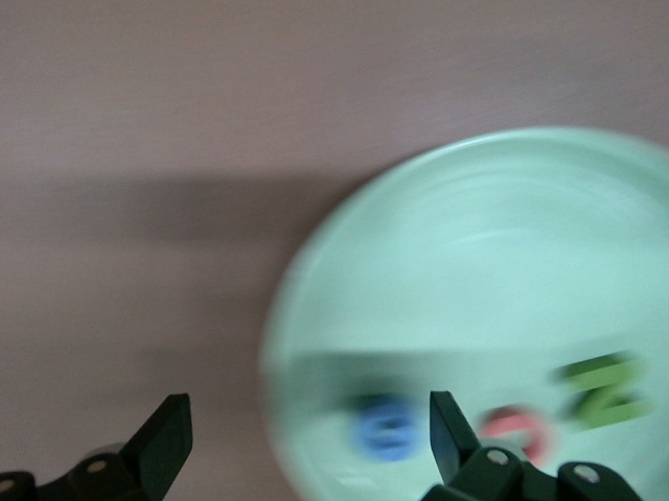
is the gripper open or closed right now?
The gripper is open, with a wide gap between its two black fingers.

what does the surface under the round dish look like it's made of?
wood or wood-look laminate

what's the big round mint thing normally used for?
serving or holding food

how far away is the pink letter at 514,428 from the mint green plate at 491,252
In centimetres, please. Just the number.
8.2

